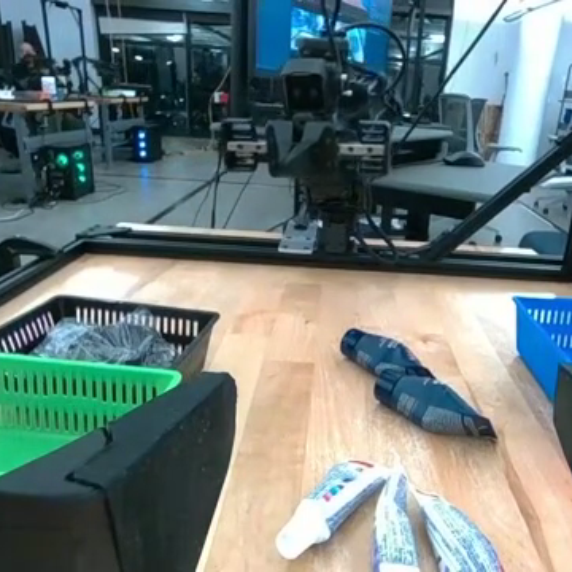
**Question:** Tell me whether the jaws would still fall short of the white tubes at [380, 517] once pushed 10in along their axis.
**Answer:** Nope

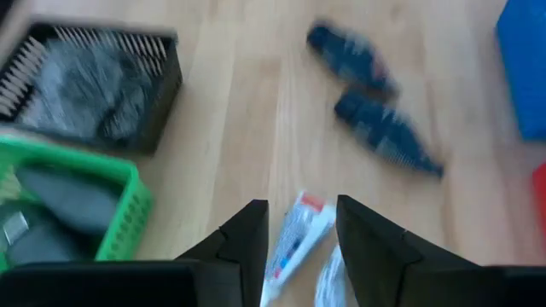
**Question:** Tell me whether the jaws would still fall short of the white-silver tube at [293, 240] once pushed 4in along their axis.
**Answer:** Nope

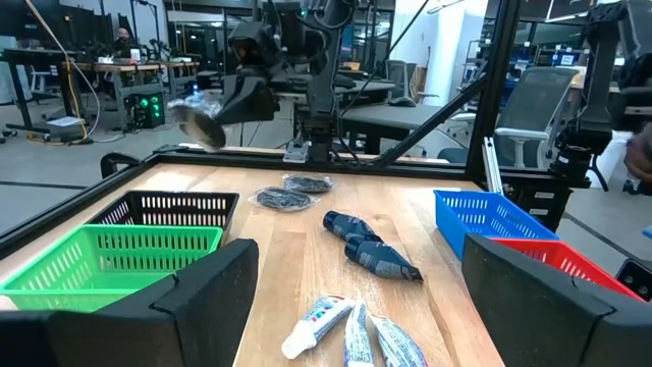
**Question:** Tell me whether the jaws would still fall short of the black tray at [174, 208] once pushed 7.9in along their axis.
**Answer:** Yep

